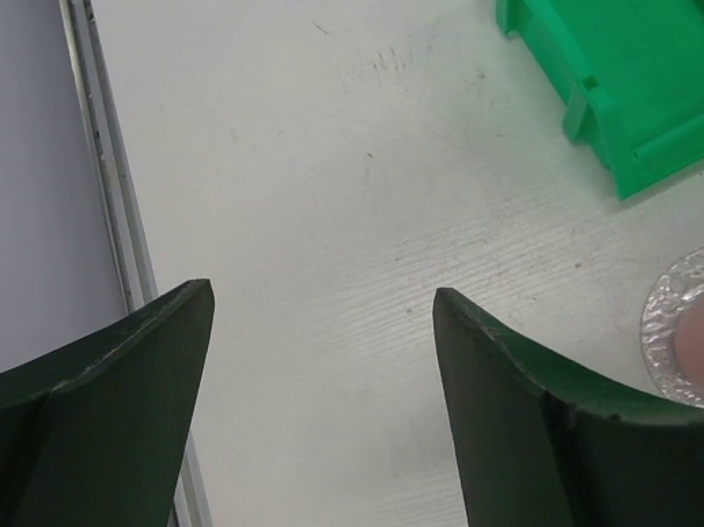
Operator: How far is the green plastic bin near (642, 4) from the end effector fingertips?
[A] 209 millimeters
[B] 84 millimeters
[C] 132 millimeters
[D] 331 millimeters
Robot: D
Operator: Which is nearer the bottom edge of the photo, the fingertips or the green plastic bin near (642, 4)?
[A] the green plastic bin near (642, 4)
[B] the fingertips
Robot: B
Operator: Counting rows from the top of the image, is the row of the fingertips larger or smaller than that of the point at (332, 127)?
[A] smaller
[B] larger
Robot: B
